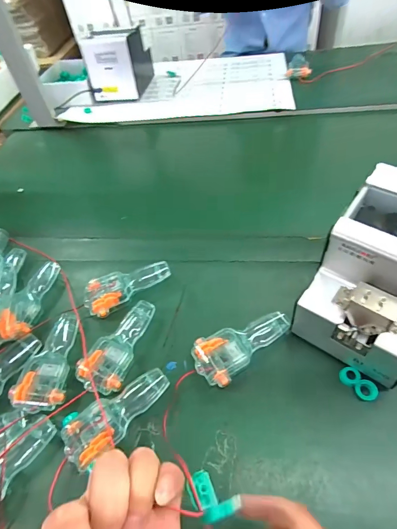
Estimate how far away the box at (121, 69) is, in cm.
90.3
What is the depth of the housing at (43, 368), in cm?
42.1
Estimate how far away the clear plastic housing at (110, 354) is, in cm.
42.8
